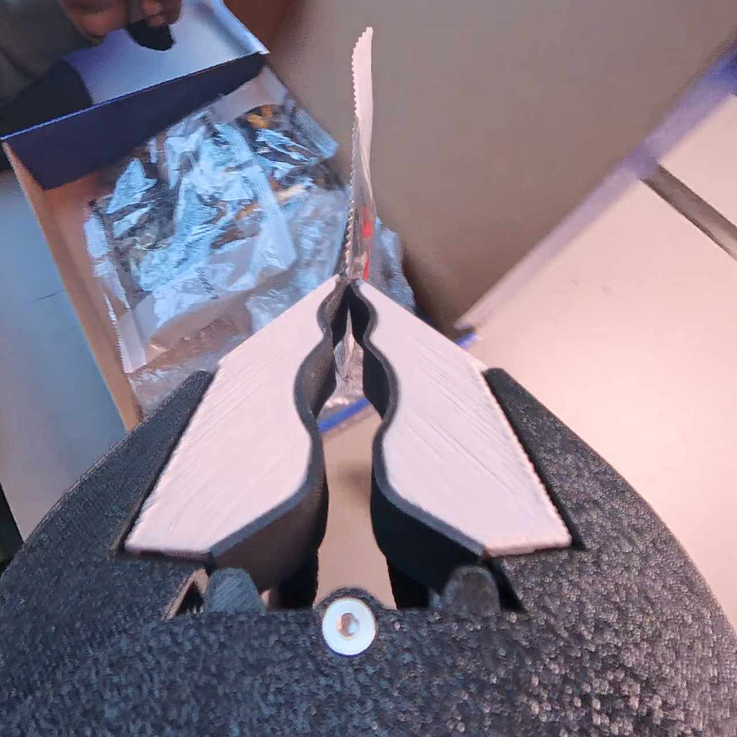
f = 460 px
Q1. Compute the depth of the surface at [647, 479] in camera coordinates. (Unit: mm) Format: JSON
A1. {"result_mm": 345}

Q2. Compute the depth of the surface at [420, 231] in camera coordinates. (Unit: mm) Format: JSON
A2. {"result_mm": 325}

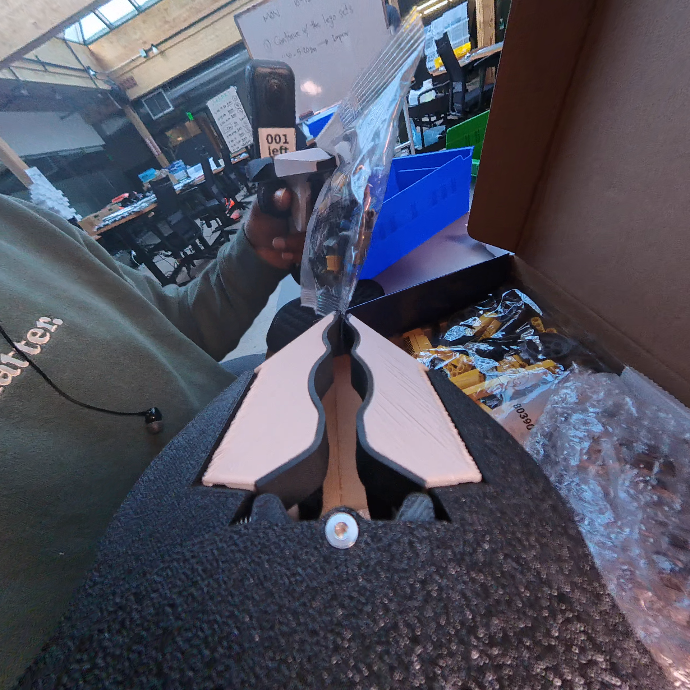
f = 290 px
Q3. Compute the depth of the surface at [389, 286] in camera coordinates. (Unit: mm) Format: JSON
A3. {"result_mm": 448}

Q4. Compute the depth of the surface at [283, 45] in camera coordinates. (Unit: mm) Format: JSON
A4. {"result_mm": 1861}

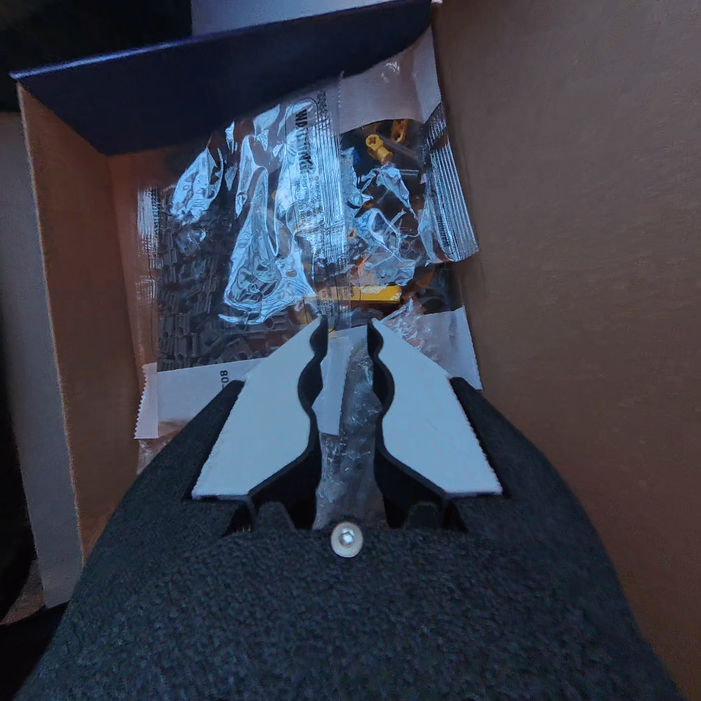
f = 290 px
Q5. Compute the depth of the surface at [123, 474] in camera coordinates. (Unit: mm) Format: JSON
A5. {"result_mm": 183}

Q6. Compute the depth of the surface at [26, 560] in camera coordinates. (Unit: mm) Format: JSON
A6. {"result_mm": 219}

